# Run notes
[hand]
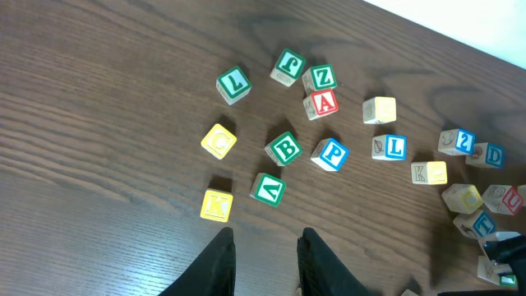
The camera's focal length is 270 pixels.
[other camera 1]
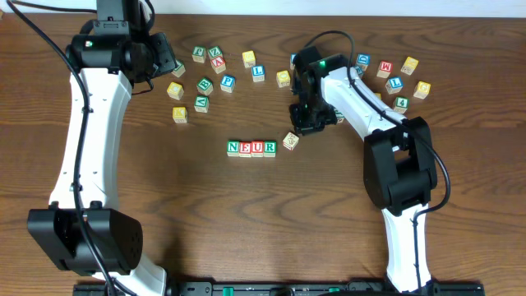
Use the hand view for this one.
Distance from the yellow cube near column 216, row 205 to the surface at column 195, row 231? 5.1 cm.
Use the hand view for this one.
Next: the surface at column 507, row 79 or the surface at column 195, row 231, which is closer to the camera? The surface at column 195, row 231.
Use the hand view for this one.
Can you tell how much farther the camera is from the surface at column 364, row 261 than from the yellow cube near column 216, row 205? 6.2 cm.
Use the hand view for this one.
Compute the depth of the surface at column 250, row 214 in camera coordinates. 32.7 cm.
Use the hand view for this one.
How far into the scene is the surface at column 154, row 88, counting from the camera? 31.6 cm.
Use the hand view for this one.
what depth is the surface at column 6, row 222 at 27.4 cm.
